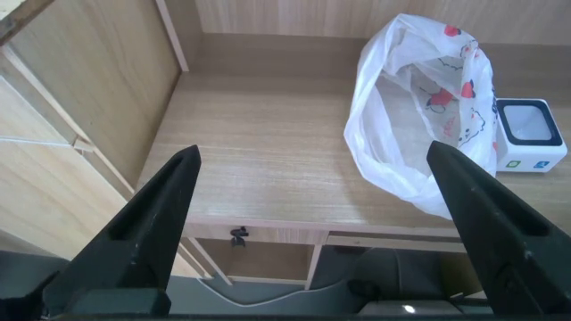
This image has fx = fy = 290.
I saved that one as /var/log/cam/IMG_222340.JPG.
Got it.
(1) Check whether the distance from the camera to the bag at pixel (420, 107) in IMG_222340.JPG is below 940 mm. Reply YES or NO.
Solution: YES
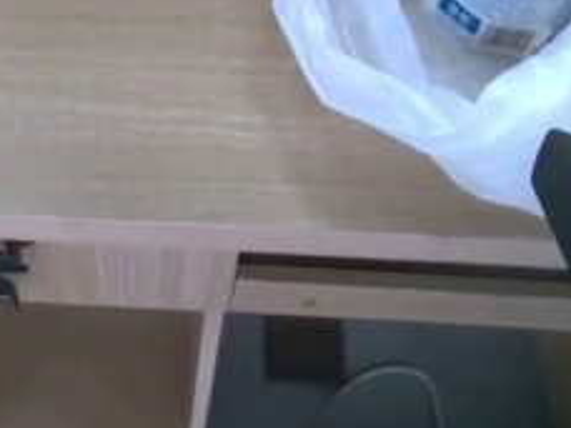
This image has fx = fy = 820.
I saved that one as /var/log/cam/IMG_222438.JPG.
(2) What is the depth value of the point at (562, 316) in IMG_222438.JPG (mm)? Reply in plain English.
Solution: The depth of the point at (562, 316) in IMG_222438.JPG is 631 mm.
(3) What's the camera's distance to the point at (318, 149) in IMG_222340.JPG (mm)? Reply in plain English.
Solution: The scene depth at the point at (318, 149) in IMG_222340.JPG is 512 mm.
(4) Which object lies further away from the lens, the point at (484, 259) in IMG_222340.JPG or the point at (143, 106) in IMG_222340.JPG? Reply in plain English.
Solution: Between the point at (484, 259) in IMG_222340.JPG and the point at (143, 106) in IMG_222340.JPG, the more distant from the lens is the point at (143, 106) in IMG_222340.JPG.
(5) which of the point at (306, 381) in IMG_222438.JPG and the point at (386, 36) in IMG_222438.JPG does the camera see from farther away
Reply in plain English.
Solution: From the camera's viewpoint, the farther of the point at (306, 381) in IMG_222438.JPG and the point at (386, 36) in IMG_222438.JPG is the point at (306, 381) in IMG_222438.JPG.
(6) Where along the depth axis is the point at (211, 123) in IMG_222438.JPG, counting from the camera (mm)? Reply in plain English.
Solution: The point at (211, 123) in IMG_222438.JPG sits 520 mm from the camera.
